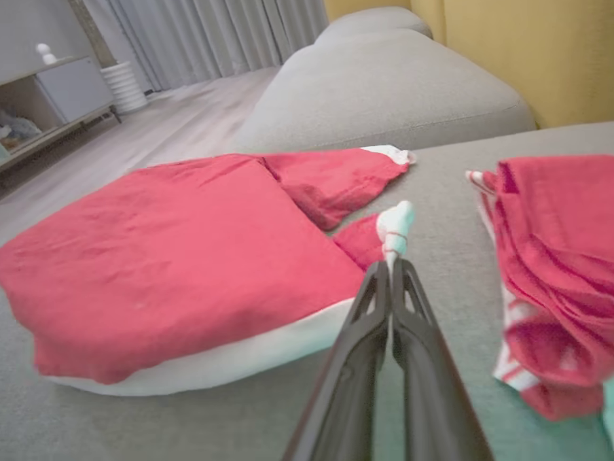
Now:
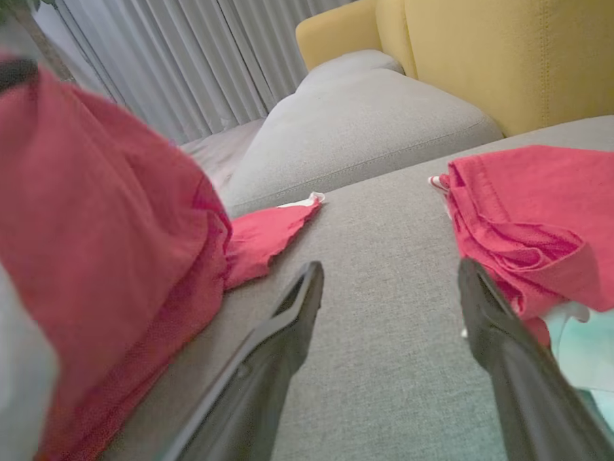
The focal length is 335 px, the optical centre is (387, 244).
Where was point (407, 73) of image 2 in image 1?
[436, 37]
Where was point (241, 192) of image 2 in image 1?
[247, 147]
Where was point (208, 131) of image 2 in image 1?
[218, 74]
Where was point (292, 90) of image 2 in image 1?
[310, 40]
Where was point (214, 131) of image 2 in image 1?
[224, 74]
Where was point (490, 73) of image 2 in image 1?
[532, 52]
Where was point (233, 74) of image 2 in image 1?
[249, 15]
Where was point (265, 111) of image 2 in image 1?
[279, 58]
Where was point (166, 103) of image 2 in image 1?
[176, 38]
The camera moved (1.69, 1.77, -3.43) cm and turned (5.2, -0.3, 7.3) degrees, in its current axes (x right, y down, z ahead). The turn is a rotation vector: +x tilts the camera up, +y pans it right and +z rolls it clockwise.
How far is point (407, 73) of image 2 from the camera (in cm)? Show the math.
In image 1: (436, 37)
Lens distortion: small
Without the rotation = (436, 37) rotated by (-5.2, 0.3, -7.3) degrees = (412, 72)
Shift in x = 412 - 407 = 5 px, too small to triangulate
Depth by eye ≈ 159.5 cm
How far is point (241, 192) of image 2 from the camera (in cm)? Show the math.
In image 1: (247, 147)
Lens distortion: small
Without the rotation = (247, 147) rotated by (-5.2, 0.3, -7.3) degrees = (243, 197)
Shift in y = 197 - 192 = 5 px, too small to triangulate
Depth by eye ≈ 61.6 cm
